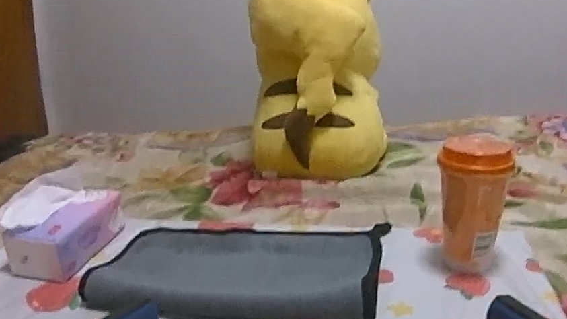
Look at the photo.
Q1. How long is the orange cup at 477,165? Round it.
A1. 15 centimetres

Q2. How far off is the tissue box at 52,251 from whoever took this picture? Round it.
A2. 49 centimetres

